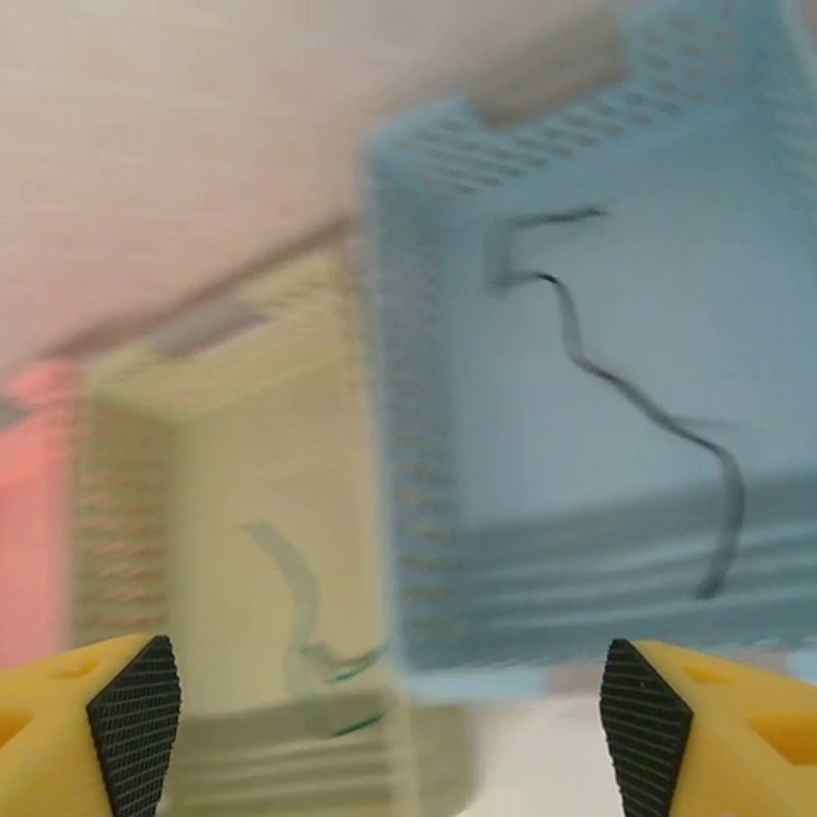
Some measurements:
lens-to-blue basket at (740, 282) distance (inches) = 13.0
the yellow-green basket at (224, 525) forward offset from the gripper tips along the approach axis (inches) = 11.9
the blue basket at (740, 282) L/R of the gripper = right
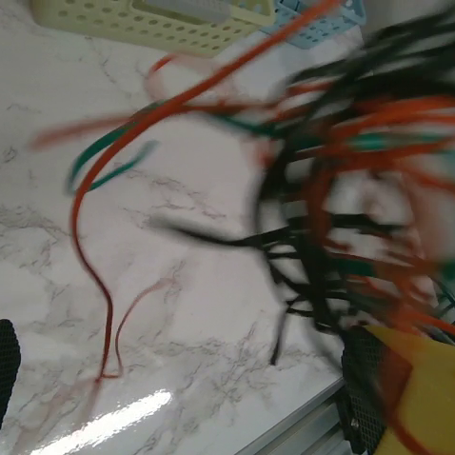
lens-to-yellow-green basket at (131, 21) distance (inches) = 12.0
the yellow-green basket at (131, 21) L/R of the gripper = left
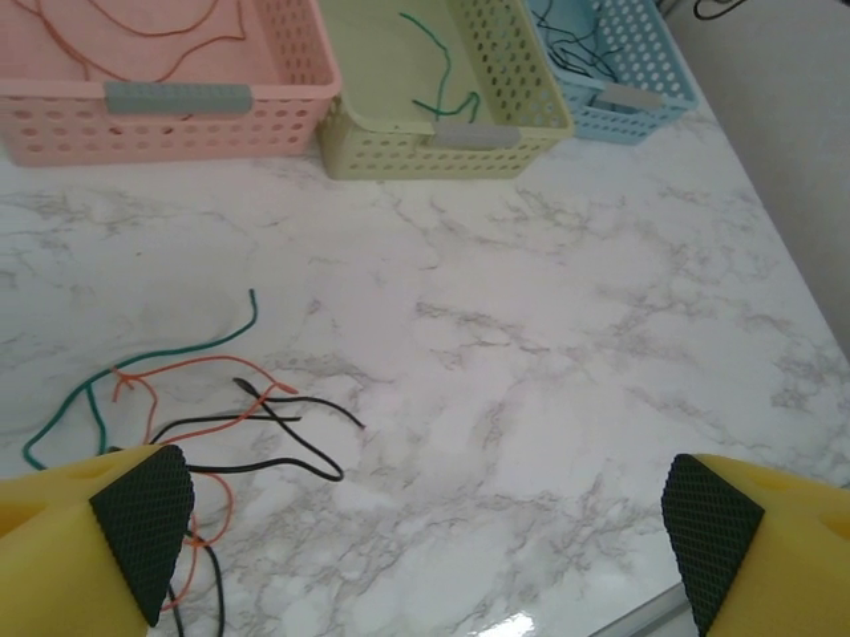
lens-to-pink basket at (253, 96) distance (inches) = 12.5
the green basket at (376, 136) L/R of the gripper = left
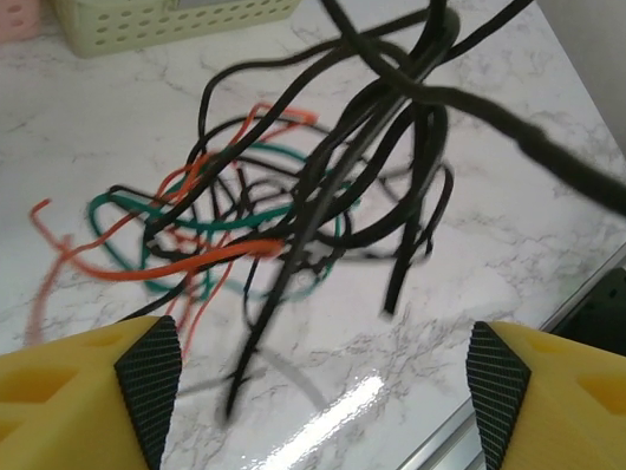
lens-to-pink basket at (4, 10) distance (inches) = 10.9
the pink basket at (4, 10) L/R of the gripper = left
